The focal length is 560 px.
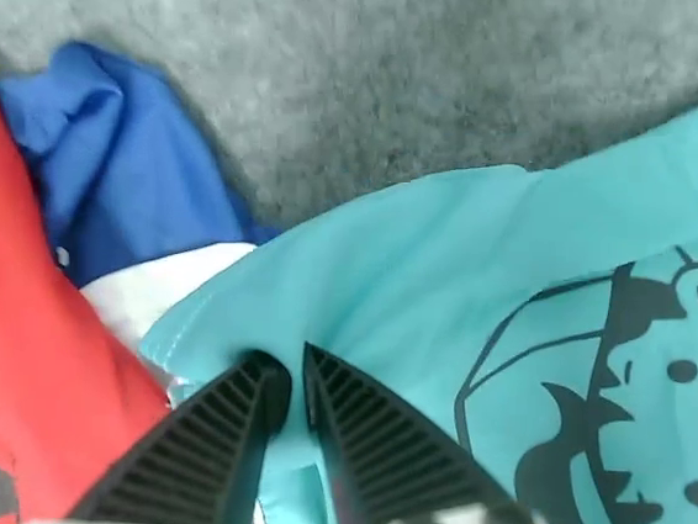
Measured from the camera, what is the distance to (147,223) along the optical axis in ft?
0.670

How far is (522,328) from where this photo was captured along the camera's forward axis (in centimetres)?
17.1

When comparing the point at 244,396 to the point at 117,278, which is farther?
the point at 117,278

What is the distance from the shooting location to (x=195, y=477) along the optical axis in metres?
0.086

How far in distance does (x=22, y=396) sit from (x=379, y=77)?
16.4 centimetres

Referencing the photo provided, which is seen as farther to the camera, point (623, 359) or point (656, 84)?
point (656, 84)

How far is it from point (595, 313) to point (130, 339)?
15.0 cm

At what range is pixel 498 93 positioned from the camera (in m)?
0.207

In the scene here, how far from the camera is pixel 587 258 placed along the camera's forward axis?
0.550ft

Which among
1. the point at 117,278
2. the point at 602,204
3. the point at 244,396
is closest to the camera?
the point at 244,396

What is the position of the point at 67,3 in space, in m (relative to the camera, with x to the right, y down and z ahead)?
(-0.106, -0.097, 0.207)

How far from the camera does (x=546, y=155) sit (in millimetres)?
210

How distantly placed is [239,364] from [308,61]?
0.432 feet

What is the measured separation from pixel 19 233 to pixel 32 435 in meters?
0.066

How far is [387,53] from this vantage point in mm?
207

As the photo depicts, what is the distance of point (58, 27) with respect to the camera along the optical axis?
8.19 inches

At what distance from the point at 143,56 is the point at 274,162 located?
0.207 ft

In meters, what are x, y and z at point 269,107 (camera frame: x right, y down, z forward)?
(-0.030, -0.059, 0.211)

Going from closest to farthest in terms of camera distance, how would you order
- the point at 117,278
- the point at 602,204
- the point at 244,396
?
the point at 244,396 < the point at 602,204 < the point at 117,278

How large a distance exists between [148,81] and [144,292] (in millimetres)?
77

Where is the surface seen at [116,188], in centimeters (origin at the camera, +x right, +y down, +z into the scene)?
(-8.6, -2.7, 20.3)

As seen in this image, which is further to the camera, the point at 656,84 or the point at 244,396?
the point at 656,84

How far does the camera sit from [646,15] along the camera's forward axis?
7.95 inches
